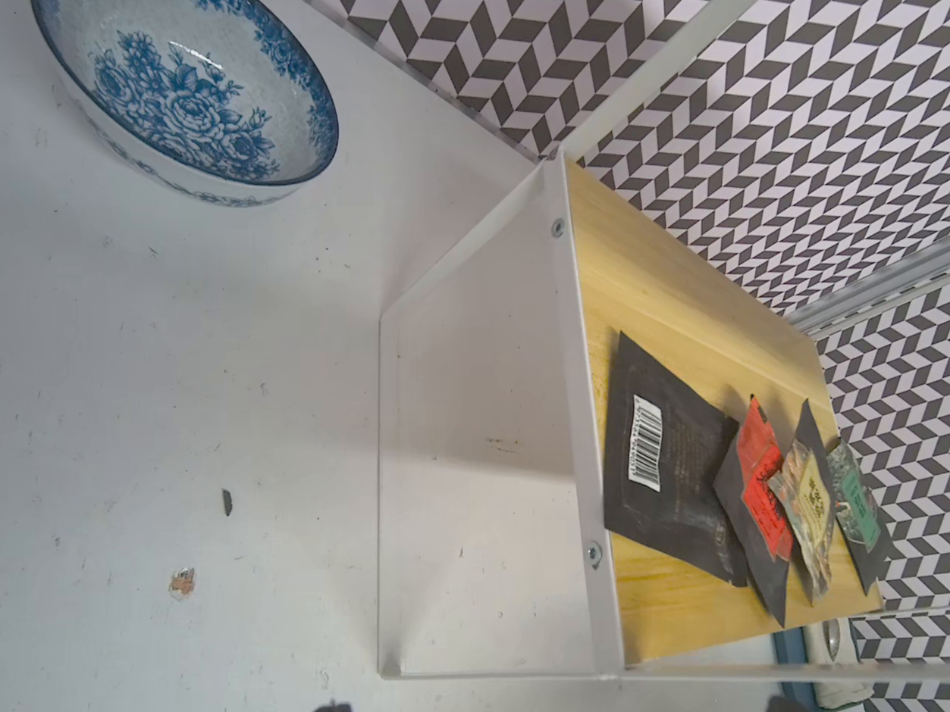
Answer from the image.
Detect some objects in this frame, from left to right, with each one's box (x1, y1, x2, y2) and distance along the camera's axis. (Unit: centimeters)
1. black packet: [604, 333, 748, 587], 20.8 cm
2. red tea packet: [713, 397, 794, 623], 24.1 cm
3. green tea packet: [826, 442, 892, 592], 35.5 cm

